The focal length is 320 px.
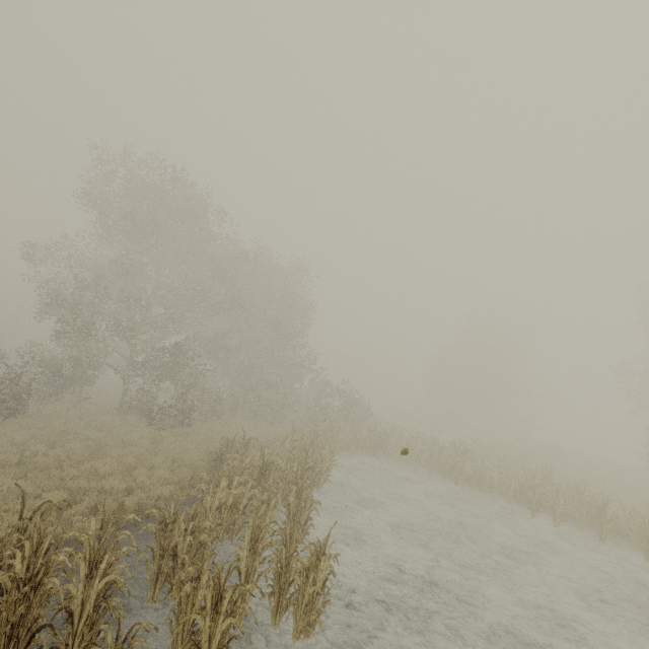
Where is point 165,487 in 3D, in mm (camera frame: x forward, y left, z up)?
(10078, 4929, -5055)

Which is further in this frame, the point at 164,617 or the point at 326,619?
the point at 326,619

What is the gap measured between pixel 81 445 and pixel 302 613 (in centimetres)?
1147

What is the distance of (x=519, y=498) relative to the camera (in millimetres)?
15711

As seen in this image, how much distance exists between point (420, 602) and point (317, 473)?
607 centimetres

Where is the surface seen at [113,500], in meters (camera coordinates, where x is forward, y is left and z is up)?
(8.96, 5.84, -4.86)

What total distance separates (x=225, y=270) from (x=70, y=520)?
18.9 m

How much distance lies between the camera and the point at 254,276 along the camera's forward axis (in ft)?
94.7

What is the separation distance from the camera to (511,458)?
23.7 metres

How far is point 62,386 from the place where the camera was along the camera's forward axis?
2062 centimetres

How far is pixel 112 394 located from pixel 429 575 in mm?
27421

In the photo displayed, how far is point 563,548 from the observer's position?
11.7 meters

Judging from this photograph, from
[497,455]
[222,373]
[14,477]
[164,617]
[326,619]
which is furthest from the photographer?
[222,373]

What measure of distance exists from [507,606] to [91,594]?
28.8 ft

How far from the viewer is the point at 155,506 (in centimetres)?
952

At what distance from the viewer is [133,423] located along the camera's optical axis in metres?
18.3

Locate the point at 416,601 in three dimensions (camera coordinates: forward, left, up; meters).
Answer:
(7.34, -2.08, -6.27)

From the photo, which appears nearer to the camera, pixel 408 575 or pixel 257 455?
pixel 408 575

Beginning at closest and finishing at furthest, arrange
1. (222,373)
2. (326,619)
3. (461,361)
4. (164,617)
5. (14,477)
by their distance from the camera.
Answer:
(164,617) → (326,619) → (14,477) → (222,373) → (461,361)

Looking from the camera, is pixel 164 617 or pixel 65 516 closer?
pixel 164 617

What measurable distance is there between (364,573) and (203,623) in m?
5.22
